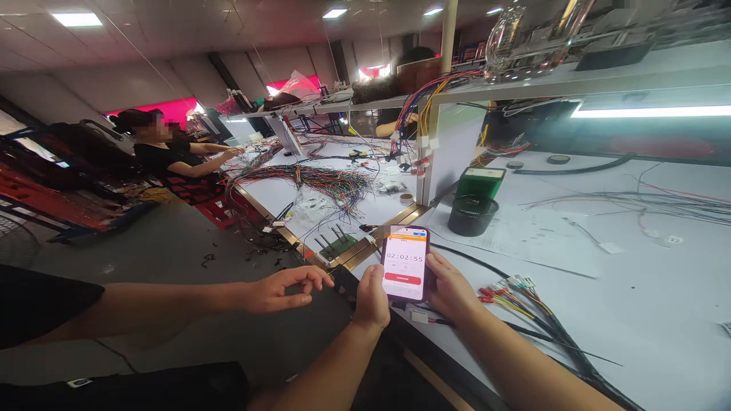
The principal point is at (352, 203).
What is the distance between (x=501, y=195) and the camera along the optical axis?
0.524m

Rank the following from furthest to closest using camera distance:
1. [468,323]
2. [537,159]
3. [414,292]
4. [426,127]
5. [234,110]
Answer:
[234,110], [537,159], [426,127], [414,292], [468,323]

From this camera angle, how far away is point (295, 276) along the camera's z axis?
0.278 m

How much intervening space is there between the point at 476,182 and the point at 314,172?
2.232 feet

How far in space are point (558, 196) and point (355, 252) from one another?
581mm

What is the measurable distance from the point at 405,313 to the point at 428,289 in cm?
7.5

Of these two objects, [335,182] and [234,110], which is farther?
[234,110]

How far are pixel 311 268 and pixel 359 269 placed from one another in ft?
0.510

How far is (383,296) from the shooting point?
289mm

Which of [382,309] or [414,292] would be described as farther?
[414,292]

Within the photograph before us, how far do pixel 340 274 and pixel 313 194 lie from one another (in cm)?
36.8

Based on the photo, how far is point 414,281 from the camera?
31.4 centimetres

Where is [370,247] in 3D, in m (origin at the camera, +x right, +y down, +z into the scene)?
(0.046, 0.149, 0.459)

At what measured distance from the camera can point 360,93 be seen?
0.401m

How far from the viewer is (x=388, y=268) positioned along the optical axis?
0.331 m

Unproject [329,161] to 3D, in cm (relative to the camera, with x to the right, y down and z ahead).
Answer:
(-13.2, -31.5, 101.4)

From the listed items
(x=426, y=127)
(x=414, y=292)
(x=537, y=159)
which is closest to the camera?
(x=414, y=292)

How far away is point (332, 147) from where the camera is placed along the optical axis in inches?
49.10

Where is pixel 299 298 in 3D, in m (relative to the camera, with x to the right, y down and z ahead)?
(-0.077, 0.180, 0.257)

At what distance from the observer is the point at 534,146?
2.275 ft

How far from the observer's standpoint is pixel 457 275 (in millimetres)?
282

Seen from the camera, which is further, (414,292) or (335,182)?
(335,182)

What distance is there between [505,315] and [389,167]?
0.684m
